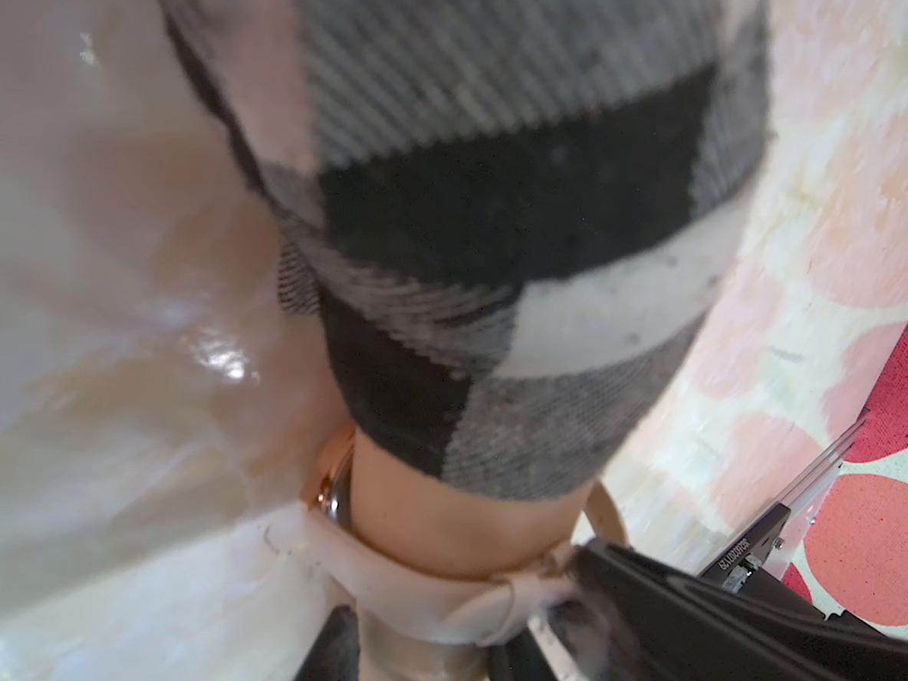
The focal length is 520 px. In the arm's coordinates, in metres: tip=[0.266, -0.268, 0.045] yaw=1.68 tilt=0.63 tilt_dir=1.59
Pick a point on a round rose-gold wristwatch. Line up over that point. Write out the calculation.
Round rose-gold wristwatch: at (332, 491)
Going straight down, the gripper lands at: (430, 630)
Offset right in the picture ≈ -0.006 m
Offset up in the picture ≈ 0.016 m
Picture right, in the arm's axes = (cos(yaw), sin(yaw)) = (cos(1.68), sin(1.68)) = (-0.109, 0.994)
Picture up, in the arm's axes = (-sin(yaw), cos(yaw)) = (-0.994, -0.109)
Move = offset right × picture right + offset up × picture up = -0.006 × (-0.109, 0.994) + 0.016 × (-0.994, -0.109) = (-0.015, -0.008) m
Goal = tip + move = (0.266, -0.268) + (-0.015, -0.008) = (0.251, -0.276) m
Length of the move = √((-0.015)² + (-0.008)²) = 0.017 m
Lined up to begin with (within 0.02 m)? 0.017 < 0.02, so yes
